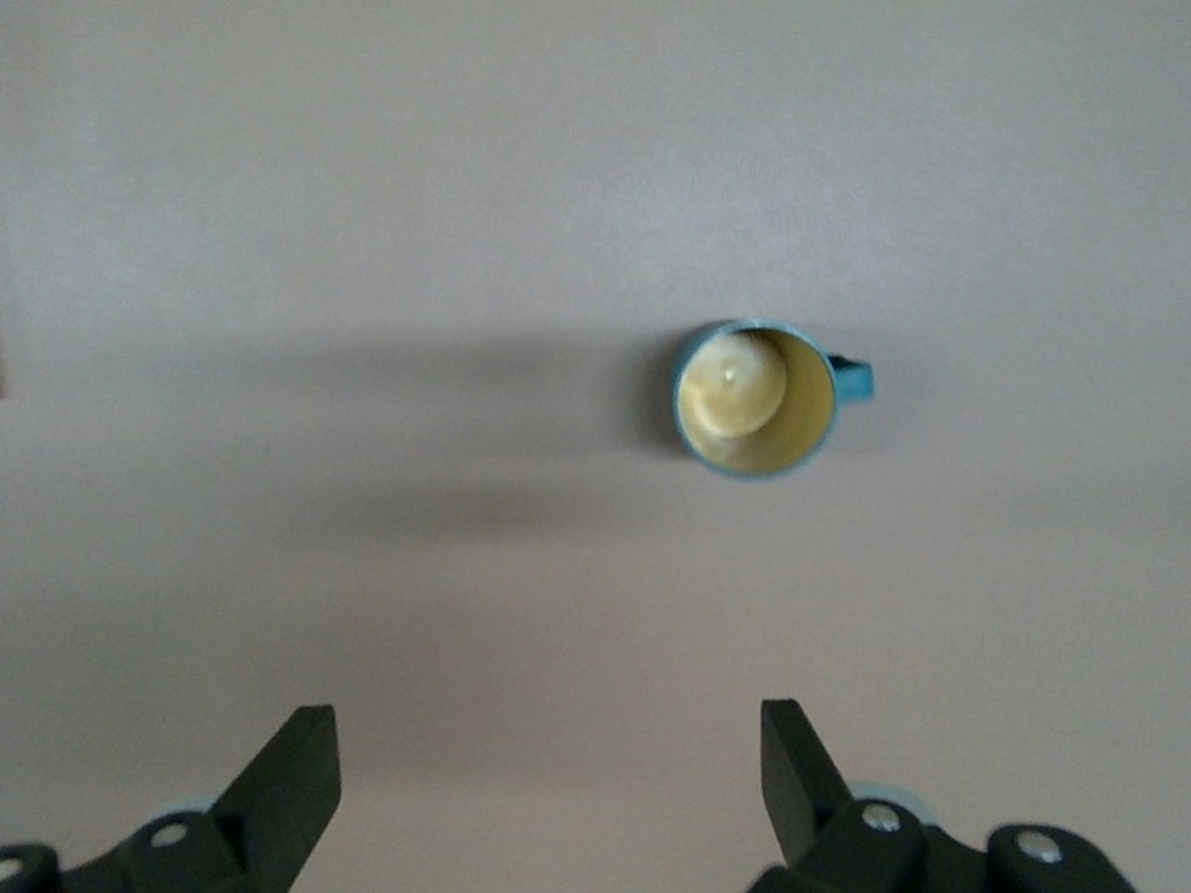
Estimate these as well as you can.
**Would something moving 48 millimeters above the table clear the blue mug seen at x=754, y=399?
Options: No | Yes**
No

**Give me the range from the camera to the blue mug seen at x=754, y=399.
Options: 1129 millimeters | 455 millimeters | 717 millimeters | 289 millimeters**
455 millimeters

